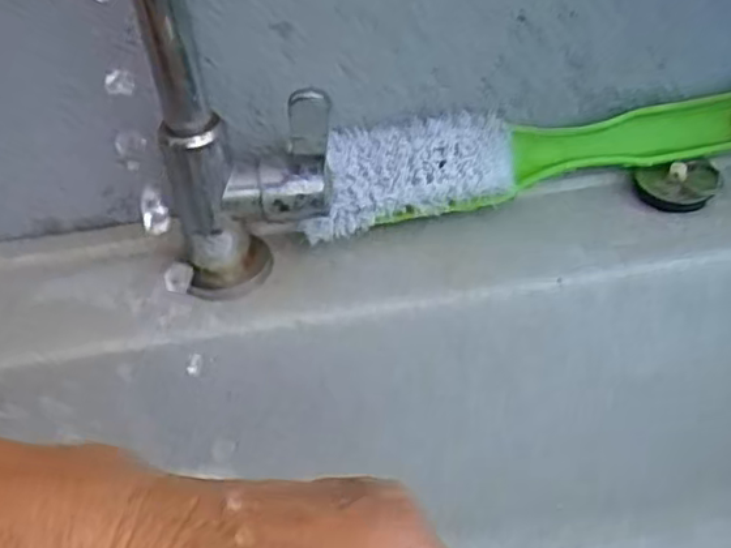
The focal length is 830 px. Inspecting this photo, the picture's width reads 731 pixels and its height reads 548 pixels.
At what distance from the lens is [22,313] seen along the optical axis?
359mm

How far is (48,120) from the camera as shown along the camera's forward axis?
0.36 metres

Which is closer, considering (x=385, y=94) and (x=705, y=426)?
(x=385, y=94)

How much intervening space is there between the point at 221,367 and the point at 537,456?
0.537ft

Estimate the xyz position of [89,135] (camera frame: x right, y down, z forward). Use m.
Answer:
(-0.121, -0.061, 0.365)

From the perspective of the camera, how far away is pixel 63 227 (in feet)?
1.29

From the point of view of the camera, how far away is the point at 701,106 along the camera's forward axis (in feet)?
1.27

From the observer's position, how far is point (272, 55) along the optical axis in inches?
13.96

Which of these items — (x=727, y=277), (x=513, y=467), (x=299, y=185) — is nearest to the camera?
(x=299, y=185)

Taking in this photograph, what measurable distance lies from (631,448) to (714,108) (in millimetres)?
170

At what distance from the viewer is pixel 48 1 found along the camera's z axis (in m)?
0.33

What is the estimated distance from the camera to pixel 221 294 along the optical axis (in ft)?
1.16

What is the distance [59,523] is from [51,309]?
0.16 meters

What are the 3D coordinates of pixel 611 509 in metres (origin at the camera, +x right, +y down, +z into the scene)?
(0.128, 0.122, 0.429)

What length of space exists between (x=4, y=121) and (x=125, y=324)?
10.1 cm

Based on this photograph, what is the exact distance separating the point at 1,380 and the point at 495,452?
22.3cm

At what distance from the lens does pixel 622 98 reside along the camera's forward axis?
0.39 metres

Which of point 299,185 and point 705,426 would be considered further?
point 705,426

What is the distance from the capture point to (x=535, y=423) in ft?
1.30

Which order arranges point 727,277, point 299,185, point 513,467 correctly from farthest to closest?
point 513,467
point 727,277
point 299,185

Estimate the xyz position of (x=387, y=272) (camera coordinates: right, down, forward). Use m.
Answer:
(0.009, -0.001, 0.360)

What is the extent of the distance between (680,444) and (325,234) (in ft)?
0.69

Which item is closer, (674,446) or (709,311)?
(709,311)
